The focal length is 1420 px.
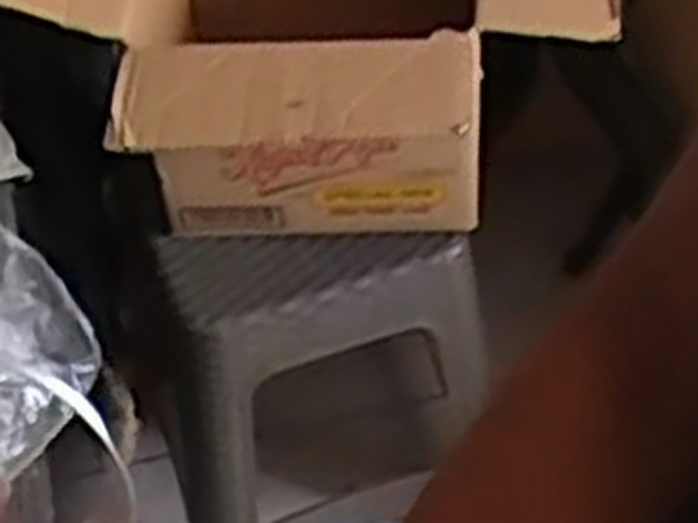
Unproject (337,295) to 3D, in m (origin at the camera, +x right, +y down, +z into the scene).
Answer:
(-0.010, 0.029, 1.214)

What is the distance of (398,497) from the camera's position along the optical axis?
1.451 meters

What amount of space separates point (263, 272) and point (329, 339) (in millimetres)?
82

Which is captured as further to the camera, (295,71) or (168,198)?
(168,198)

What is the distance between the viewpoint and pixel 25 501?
87.8cm

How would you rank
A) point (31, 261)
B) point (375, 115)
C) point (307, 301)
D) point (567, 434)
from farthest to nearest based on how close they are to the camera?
point (307, 301)
point (375, 115)
point (31, 261)
point (567, 434)

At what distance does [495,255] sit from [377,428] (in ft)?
0.854

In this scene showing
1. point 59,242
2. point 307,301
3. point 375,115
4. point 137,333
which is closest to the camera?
point 375,115

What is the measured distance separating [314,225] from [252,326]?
0.362 ft

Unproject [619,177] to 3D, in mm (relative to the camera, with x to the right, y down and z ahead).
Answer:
(338, -105, 1780)

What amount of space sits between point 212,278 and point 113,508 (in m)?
0.592

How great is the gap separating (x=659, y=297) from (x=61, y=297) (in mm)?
547

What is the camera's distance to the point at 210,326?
3.926 feet

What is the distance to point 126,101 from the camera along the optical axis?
103.8 centimetres

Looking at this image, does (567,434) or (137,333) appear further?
(137,333)

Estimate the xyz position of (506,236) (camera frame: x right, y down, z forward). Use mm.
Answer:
(195, -31, 1761)

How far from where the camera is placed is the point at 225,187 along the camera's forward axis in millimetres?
1202

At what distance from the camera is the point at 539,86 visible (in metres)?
1.746

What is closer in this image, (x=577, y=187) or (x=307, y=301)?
(x=307, y=301)

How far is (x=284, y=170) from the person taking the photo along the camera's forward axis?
117.9cm

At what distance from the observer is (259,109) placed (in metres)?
1.022

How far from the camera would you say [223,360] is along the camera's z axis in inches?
47.39

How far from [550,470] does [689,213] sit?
3.11 inches
